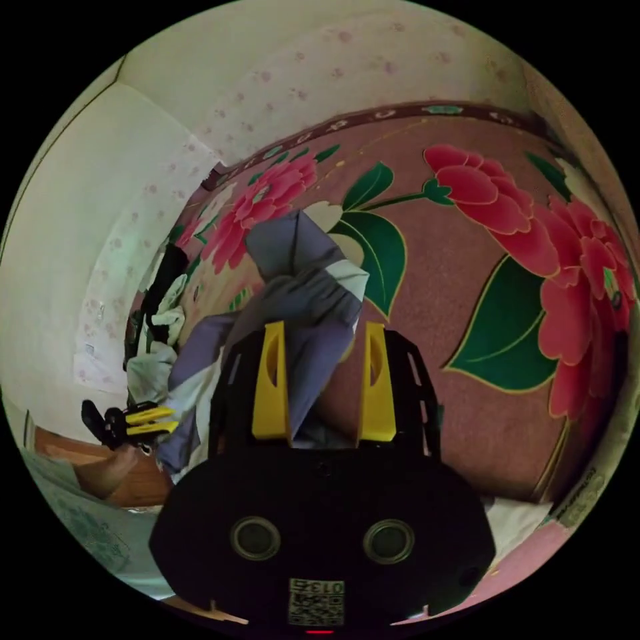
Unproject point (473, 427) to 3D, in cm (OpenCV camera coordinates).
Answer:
(16.3, 11.1, 14.2)

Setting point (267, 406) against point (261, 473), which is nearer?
point (261, 473)

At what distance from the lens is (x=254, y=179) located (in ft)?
2.397

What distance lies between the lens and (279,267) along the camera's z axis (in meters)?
0.279

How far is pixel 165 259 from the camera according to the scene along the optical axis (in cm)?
63.1

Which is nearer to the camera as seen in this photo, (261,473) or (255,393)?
(261,473)

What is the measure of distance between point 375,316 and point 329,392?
0.380 ft

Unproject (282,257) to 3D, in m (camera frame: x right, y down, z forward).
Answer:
(-0.062, -0.104, 0.278)

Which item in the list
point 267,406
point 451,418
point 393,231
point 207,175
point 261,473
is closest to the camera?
point 261,473

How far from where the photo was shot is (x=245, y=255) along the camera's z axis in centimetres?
45.7

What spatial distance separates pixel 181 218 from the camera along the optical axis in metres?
1.200

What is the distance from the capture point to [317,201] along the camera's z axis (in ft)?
1.286

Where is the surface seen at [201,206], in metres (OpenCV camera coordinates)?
(-1.027, -0.997, 1.206)

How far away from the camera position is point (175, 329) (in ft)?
1.677

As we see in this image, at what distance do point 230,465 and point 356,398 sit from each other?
18.4 cm

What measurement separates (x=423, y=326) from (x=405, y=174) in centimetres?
33.5

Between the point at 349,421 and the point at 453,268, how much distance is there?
0.237 m

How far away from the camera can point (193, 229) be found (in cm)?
98.1

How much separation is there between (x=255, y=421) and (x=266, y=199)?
68.3 cm

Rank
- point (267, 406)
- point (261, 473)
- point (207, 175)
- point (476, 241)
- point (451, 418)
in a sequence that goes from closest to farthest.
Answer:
1. point (261, 473)
2. point (267, 406)
3. point (451, 418)
4. point (476, 241)
5. point (207, 175)

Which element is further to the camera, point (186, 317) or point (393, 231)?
point (186, 317)

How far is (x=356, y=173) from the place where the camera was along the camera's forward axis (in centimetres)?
36.7

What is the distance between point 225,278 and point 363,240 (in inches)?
15.00
